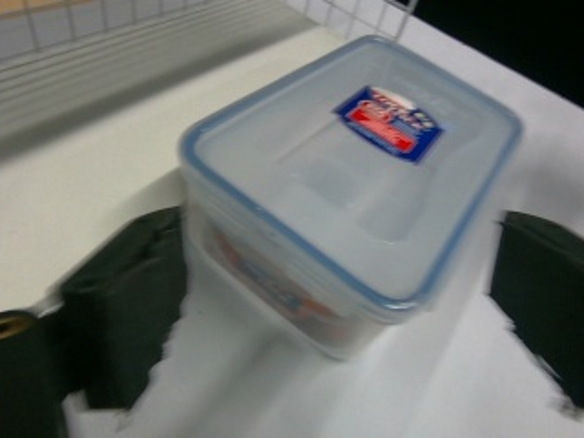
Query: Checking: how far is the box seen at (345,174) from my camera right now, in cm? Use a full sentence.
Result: Along the camera's viewing axis, the box seen at (345,174) is 17.4 cm out.
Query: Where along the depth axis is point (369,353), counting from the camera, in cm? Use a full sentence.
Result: In camera coordinates, point (369,353) has a depth of 19.7 cm.
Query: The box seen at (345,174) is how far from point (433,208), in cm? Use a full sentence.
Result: Between point (433,208) and the box seen at (345,174), the distance is 4.1 cm.
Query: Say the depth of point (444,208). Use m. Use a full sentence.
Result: Measured from the camera, point (444,208) is 0.174 m away.
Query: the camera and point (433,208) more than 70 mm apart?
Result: yes
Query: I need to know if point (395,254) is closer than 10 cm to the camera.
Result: no
